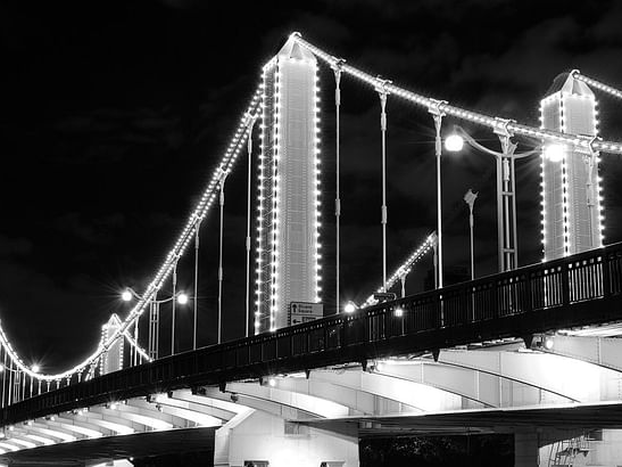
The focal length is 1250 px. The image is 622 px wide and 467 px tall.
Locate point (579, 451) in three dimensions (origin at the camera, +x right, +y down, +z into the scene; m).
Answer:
(13.81, 11.21, 64.23)

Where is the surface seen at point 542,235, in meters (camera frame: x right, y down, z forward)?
(8.60, 0.06, 46.27)

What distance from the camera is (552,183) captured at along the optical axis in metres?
46.4

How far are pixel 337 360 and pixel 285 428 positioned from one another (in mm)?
17715

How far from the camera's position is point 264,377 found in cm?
4066

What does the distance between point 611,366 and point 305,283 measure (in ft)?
65.7

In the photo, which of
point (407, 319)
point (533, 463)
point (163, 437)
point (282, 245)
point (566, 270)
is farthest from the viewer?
point (163, 437)

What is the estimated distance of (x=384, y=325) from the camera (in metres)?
32.2

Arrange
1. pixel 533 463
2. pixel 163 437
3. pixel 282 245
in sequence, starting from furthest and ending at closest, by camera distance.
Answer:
pixel 163 437
pixel 533 463
pixel 282 245

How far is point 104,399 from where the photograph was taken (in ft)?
203

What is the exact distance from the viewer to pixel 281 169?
4775 centimetres

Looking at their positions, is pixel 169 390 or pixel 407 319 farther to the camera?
pixel 169 390

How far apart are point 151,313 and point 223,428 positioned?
24397 millimetres

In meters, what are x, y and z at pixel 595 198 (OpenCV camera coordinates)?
(10.30, -1.26, 45.20)

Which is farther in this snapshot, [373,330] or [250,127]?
[250,127]

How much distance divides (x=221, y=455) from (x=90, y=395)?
16.7 metres

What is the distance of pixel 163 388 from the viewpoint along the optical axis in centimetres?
5154

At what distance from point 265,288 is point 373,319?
13611 millimetres

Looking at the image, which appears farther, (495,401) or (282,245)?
(282,245)

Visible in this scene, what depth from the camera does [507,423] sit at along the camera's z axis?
47802 millimetres

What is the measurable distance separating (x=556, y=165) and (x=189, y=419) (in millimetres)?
24430

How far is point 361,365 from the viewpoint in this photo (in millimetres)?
34936

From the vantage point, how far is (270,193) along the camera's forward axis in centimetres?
4794
